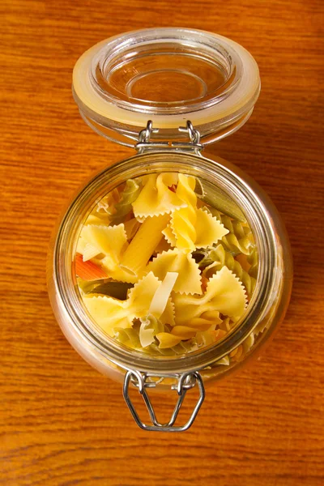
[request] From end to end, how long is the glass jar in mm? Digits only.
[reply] 199
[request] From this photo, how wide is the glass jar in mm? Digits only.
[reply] 95
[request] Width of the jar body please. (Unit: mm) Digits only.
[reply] 117
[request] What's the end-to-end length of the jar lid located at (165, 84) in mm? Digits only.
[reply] 97
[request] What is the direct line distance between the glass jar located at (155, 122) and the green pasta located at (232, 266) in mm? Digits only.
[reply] 80
